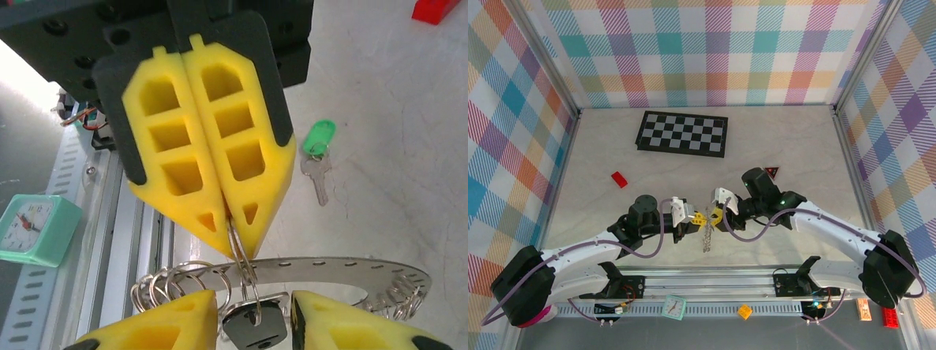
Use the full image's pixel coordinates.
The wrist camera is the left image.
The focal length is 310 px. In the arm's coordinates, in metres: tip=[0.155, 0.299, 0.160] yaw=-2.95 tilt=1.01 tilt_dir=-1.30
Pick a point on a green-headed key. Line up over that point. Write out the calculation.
Green-headed key: at (317, 142)
Spot straight below the gripper: (282, 347)
Gap right in the picture ≈ 0.045 m
Gap up in the picture ≈ 0.176 m
Picture right, in the arm's axes = (cos(yaw), sin(yaw)) = (cos(-2.95), sin(-2.95)) = (-0.982, -0.190)
Picture up, in the arm's axes = (-sin(yaw), cos(yaw)) = (0.190, -0.982)
Move = gap right * picture right + gap up * picture up = 0.045 * (-0.982, -0.190) + 0.176 * (0.190, -0.982) = (-0.011, -0.181) m
Target = tip + move = (0.155, 0.299) + (-0.011, -0.181) = (0.144, 0.118) m
Length of the move = sqrt((-0.011)^2 + (-0.181)^2) = 0.181 m
Lined up to begin with (within 0.02 m)? 0.181 >= 0.02, so no
